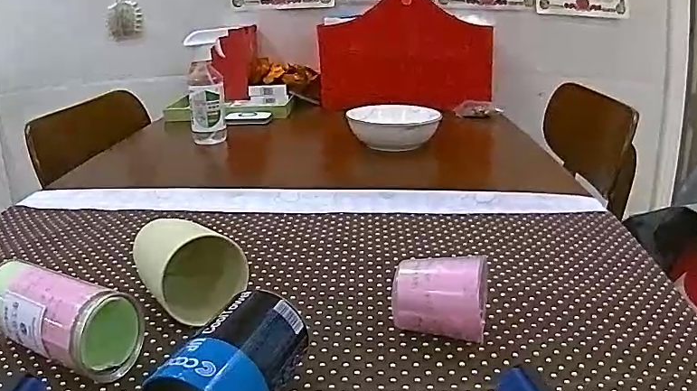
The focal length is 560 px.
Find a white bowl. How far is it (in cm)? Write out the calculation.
Pixel: (387, 128)
Edge pixels: (351, 128), (437, 128)
Size in the image = 437 - 351 = 86 px
Physical size ≈ 15.0 cm
Depth = focal length × physical size / size in the image = 560 × 15.0 / 86 = 97.7 cm
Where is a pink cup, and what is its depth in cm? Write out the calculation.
Pixel: (437, 295)
Edge pixels: (437, 334), (440, 258)
Size in the image = √((440 - 437)² + (334 - 258)²) = 76 px
Physical size ≈ 5.8 cm
Depth = focal length × physical size / size in the image = 560 × 5.8 / 76 = 42.7 cm
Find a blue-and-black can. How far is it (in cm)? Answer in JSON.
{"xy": [211, 389], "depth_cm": 29.3}
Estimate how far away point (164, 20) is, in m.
1.497
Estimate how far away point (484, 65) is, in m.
1.211
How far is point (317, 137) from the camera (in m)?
1.054
